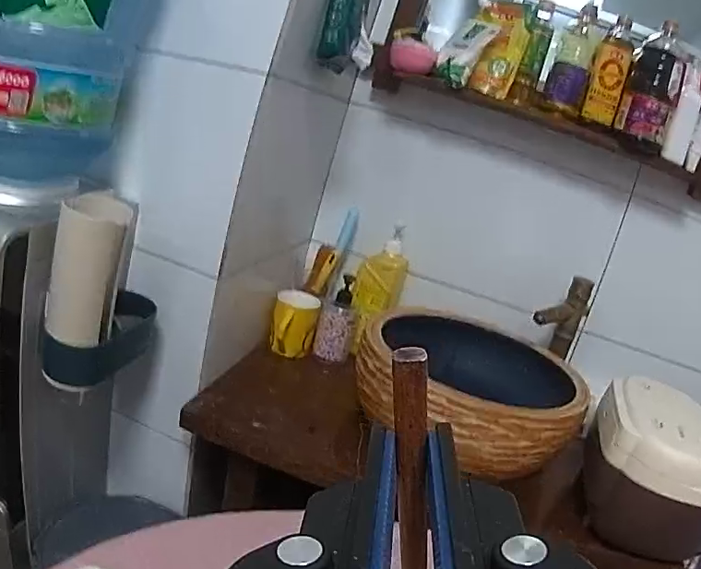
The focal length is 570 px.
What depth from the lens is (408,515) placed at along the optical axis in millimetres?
115

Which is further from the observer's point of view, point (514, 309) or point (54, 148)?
point (514, 309)

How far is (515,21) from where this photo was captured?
916mm

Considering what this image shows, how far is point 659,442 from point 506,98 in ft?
2.089

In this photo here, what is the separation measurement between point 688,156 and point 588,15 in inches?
12.66

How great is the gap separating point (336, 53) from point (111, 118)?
346 millimetres

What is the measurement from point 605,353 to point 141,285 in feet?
2.930

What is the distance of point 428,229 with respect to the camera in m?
1.117

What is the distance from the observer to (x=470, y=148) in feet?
3.491

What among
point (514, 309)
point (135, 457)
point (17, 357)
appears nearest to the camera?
point (17, 357)

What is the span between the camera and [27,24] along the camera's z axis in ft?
1.790

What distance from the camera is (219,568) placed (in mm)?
516

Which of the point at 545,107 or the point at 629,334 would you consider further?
the point at 629,334

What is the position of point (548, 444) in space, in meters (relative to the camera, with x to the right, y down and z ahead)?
(0.278, 0.228, 0.748)

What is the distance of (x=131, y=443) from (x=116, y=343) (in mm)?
318

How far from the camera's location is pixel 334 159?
113.5 centimetres

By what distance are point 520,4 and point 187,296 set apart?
771 millimetres

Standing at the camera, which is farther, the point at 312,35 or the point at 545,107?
the point at 545,107

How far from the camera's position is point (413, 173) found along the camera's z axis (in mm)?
1102

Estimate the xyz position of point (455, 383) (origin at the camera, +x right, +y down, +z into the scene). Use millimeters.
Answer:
(191, 182, 1019)

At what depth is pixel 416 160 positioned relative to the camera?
1.096m

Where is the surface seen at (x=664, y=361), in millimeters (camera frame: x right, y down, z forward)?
(653, 159, 1046)

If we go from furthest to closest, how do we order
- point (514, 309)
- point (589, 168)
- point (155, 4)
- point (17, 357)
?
point (514, 309), point (589, 168), point (155, 4), point (17, 357)
